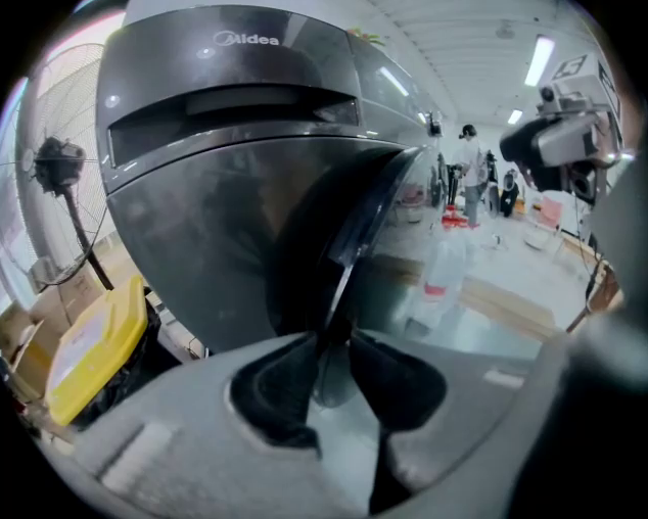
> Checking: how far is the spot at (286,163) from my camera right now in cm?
9.6
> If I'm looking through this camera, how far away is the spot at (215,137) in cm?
6.4
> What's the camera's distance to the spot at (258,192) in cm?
9.4
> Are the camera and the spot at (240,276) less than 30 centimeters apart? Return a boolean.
True
